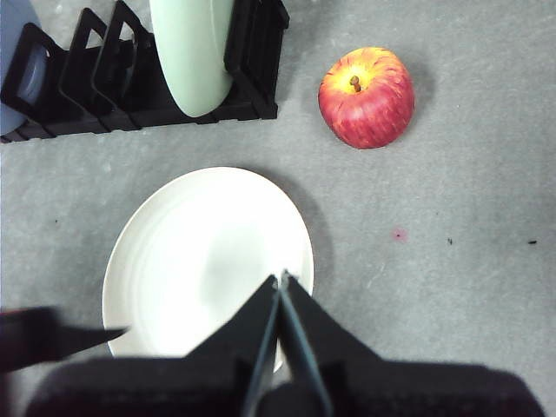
- Judging from the image, how far is the green plate near (x=190, y=52) from the spot at pixel (x=235, y=189)?
- My estimate is 12.6 cm.
- Give an estimate of the distance between the spot at pixel (x=201, y=254) and the spot at pixel (x=210, y=239).
- Best guess: 1.6 cm.
- Less than 10 cm between the lens and the green plate near (x=190, y=52)? (yes/no)
- no
- distance from camera to the spot at pixel (x=457, y=16)?
- Depth: 34.8 cm.
- Has the spot at pixel (x=23, y=44) got more than 20 cm of space between it and the camera? (yes/no)
- yes
- For this image, determine the depth of the spot at pixel (x=235, y=189).
- 35.6 cm.
- hey which is further back, the spot at pixel (x=20, y=282) or the spot at pixel (x=201, y=254)
- Probably the spot at pixel (x=20, y=282).
- Camera distance of the spot at pixel (x=210, y=239)?
- Depth: 37.0 cm.
